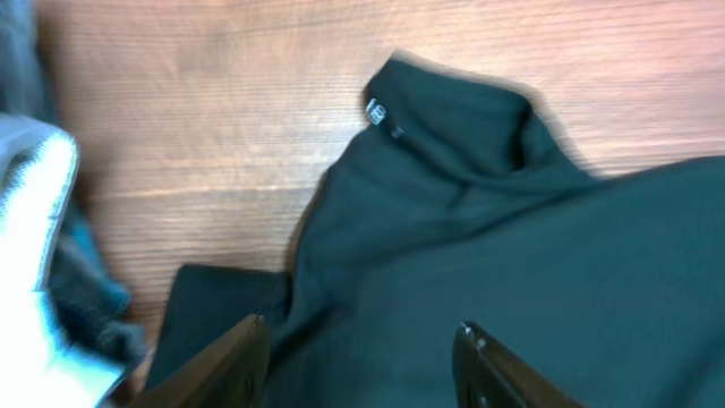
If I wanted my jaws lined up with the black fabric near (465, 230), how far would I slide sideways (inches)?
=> 2.8 inches to the right
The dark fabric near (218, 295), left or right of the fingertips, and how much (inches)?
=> 3.7 inches to the left
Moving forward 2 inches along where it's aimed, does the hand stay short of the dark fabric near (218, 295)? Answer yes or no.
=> yes
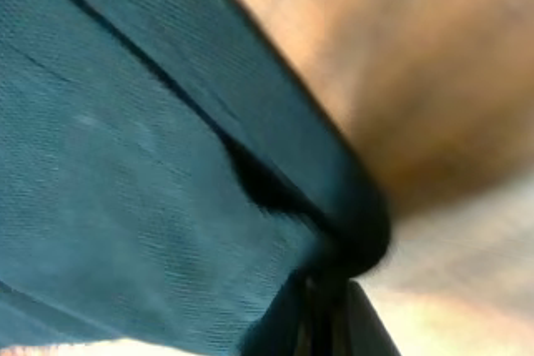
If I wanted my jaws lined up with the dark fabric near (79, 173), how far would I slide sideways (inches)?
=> 1.8 inches to the left
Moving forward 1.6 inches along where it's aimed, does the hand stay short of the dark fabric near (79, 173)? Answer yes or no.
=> no
